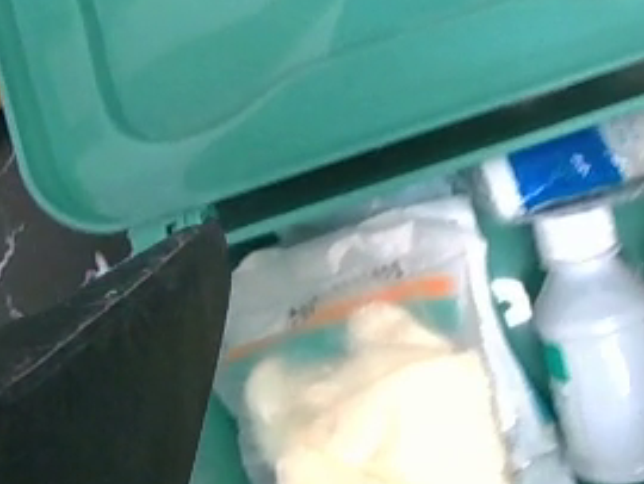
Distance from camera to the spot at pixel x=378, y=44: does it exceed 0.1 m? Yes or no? yes
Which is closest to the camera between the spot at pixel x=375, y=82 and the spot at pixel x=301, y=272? The spot at pixel x=375, y=82, I think.
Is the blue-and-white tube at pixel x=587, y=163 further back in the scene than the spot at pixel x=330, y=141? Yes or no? yes
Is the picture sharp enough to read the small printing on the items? No, the image is soft and blurry, so the small printing can't be read.
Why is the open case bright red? It's not red; it's green.
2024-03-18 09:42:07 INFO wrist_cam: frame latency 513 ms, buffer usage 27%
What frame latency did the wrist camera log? 513 ms
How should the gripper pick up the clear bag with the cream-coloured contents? Pinch a loose edge of the bag gently and lift slowly so the thin plastic doesn't tear.
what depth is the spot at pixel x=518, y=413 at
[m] Somewhere near 0.332 m.
